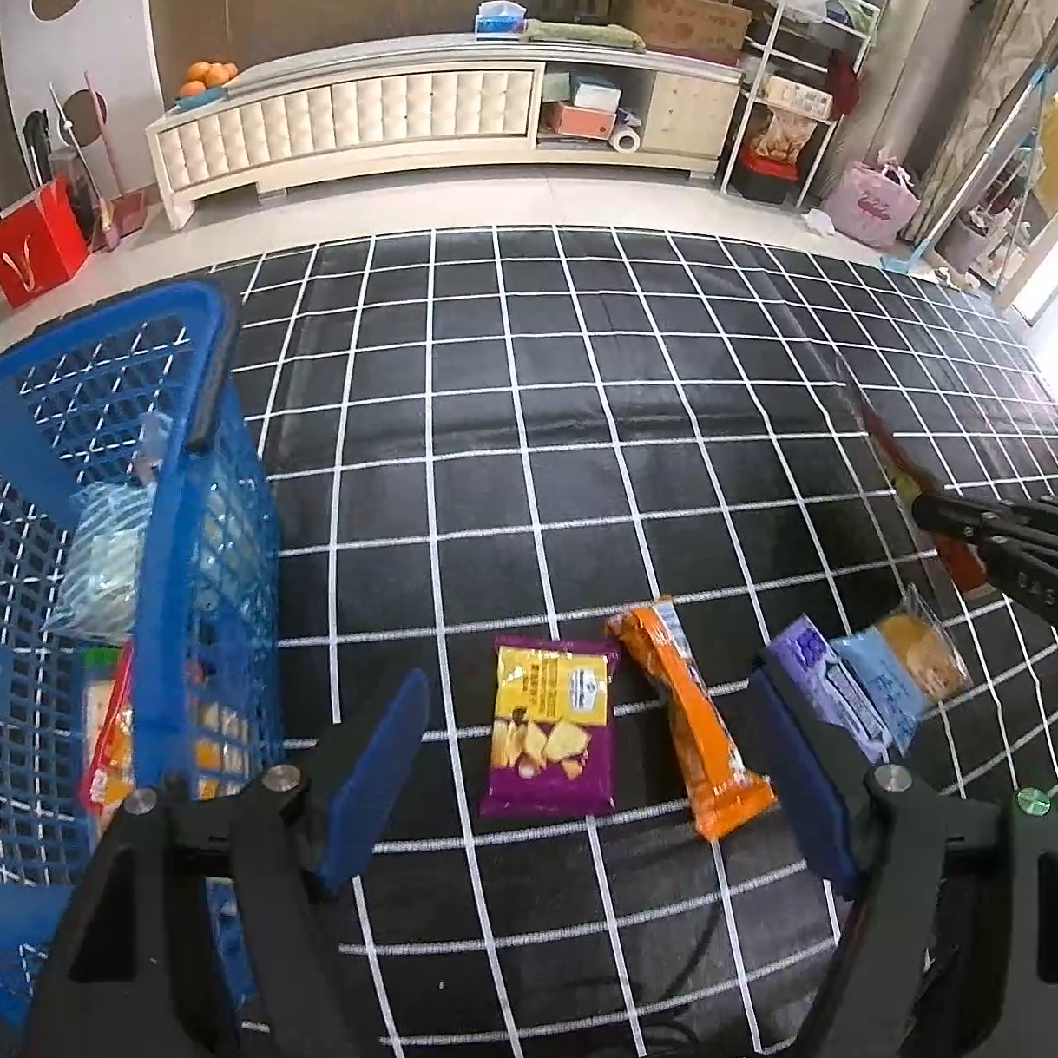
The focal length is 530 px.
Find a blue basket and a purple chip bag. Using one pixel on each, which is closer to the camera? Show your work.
Blue basket: at (211, 430), depth ≈ 12.1 cm
Purple chip bag: at (549, 736), depth ≈ 20.5 cm
Comparison: 12.1 < 20.5
Closer to the camera: blue basket
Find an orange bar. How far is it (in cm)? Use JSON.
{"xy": [693, 726], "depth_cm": 19.3}
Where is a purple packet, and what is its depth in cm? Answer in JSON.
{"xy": [826, 684], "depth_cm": 21.8}
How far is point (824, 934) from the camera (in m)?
0.176
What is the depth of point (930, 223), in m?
1.371
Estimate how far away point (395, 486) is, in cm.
26.3
